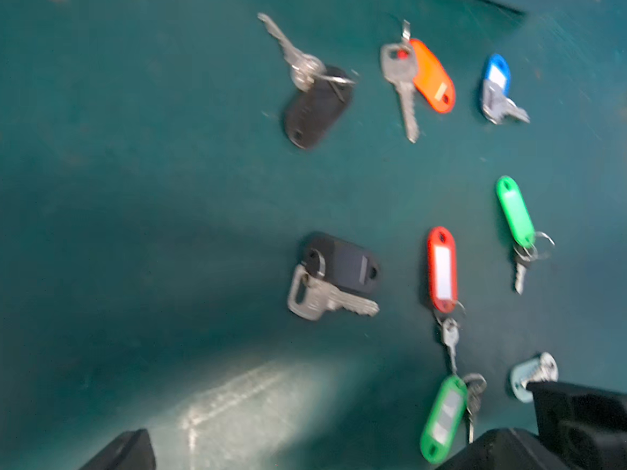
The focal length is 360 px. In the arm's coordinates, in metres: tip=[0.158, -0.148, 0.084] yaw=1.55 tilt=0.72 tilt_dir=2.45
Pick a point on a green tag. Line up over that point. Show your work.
Green tag: pixel (449, 407)
Spot straight below the gripper: (244, 352)
Gap right in the image ~ 0.122 m
Gap up in the image ~ -0.043 m
Image right, in the arm's axes = (cos(yaw), sin(yaw)) = (cos(1.55), sin(1.55)) = (0.021, 1.000)
Image up, in the arm's axes = (-sin(yaw), cos(yaw)) = (-1.000, 0.021)
Move = gap right * image right + gap up * image up = 0.122 * (0.021, 1.000) + (-0.043) * (-1.000, 0.021) = (0.046, 0.121) m
Goal = tip + move = (0.158, -0.148) + (0.046, 0.121) = (0.204, -0.027) m
Distance to move = sqrt(0.046**2 + 0.121**2) = 0.129 m
Already lined up (within 0.02 m)? 0.129 >= 0.02, so no
